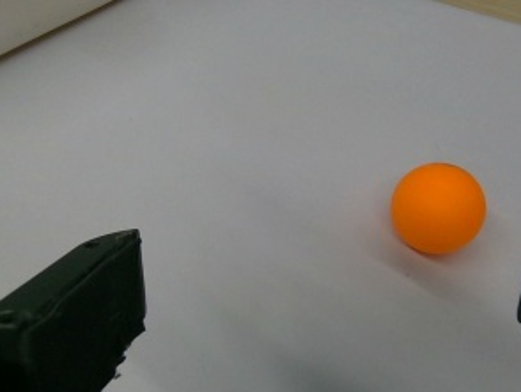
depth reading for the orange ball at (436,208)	15.9 cm
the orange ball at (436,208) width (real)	3.9 cm
